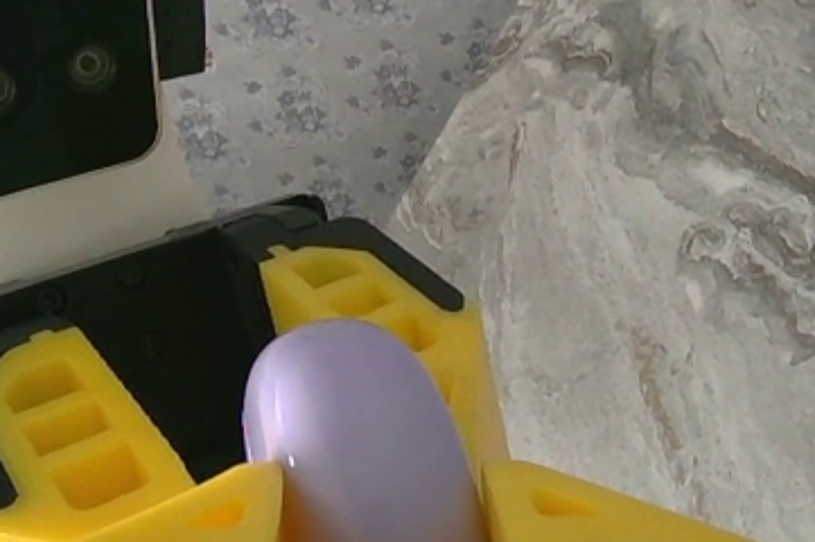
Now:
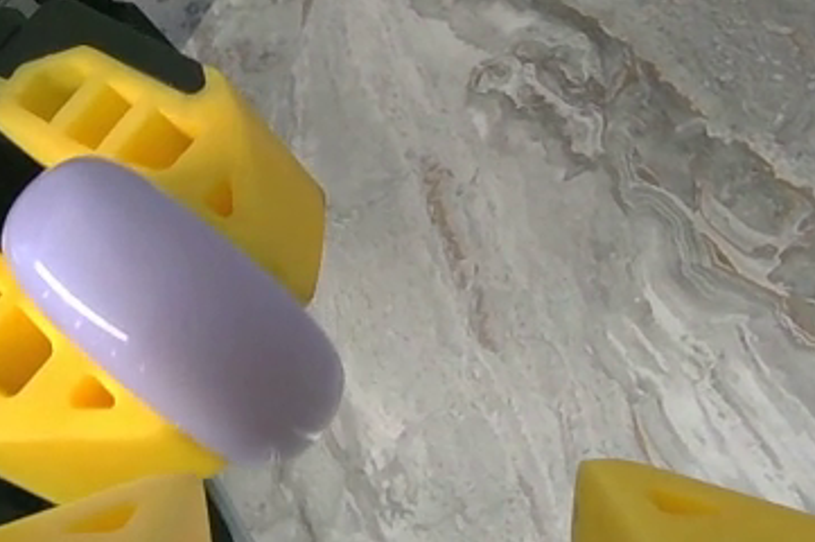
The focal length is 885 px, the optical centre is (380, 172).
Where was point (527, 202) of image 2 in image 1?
[749, 387]
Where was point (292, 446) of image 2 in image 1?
moved
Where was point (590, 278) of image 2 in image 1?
out of view
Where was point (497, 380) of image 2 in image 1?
out of view
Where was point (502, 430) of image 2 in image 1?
out of view
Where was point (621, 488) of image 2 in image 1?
on the gripper
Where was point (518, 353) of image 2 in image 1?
out of view
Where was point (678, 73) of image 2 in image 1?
out of view
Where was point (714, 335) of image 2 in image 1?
out of view
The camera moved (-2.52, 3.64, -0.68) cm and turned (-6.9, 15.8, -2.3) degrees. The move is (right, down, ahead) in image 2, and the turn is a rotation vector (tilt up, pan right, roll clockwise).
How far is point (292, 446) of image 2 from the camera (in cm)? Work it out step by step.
Match in image 1: it moved, so can't triangulate
Depth by eye ≈ 11.1 cm
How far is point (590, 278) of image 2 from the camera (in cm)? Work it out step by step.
Match in image 1: out of view, so can't triangulate
Depth by eye ≈ 39.9 cm
